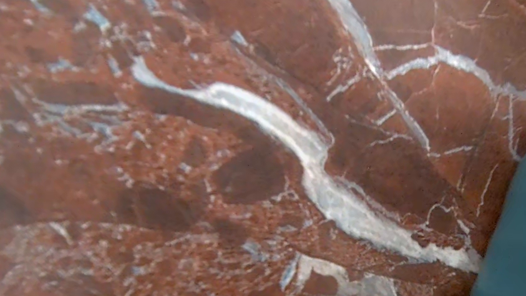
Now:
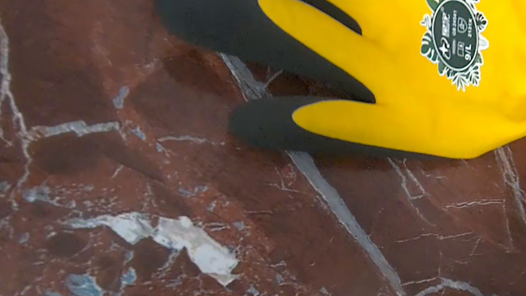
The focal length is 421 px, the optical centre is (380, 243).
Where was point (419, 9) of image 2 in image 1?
out of view
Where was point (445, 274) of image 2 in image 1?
[441, 41]
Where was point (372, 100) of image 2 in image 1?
out of view
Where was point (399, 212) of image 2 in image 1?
out of view
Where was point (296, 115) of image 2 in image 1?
out of view
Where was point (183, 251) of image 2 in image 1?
out of view
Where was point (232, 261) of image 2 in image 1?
out of view
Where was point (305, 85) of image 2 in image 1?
out of view
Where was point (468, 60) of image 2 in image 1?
out of view
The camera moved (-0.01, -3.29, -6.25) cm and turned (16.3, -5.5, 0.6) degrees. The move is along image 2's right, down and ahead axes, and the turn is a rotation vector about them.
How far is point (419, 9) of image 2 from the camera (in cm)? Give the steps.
In image 1: out of view, so can't triangulate
Depth ≈ 17.5 cm
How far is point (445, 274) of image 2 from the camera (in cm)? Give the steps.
In image 1: (441, 41)
Lens distortion: small, but non-square pixels can throw off triangulation
Depth ≈ 19.6 cm
